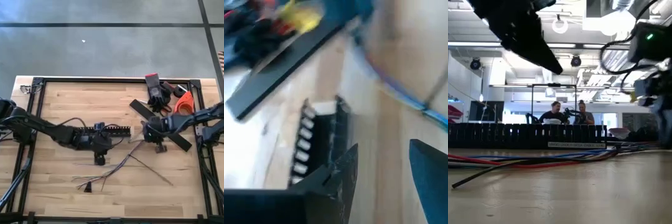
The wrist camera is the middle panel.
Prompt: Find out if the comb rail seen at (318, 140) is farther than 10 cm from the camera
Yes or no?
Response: yes

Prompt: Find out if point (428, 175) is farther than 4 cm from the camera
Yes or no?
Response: yes

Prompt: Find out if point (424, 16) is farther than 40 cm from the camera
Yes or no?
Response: no

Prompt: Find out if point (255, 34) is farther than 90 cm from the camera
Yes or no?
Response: no

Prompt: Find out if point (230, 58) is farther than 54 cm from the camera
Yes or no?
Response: no

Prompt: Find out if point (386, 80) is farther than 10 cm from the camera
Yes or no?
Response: yes

